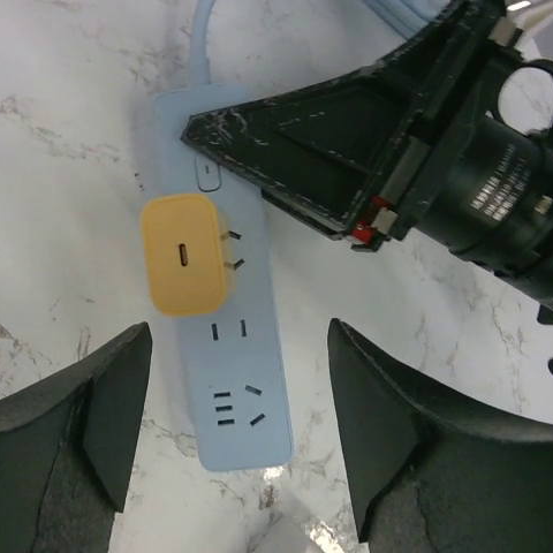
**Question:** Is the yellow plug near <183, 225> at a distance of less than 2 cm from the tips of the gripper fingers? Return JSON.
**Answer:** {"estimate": false}

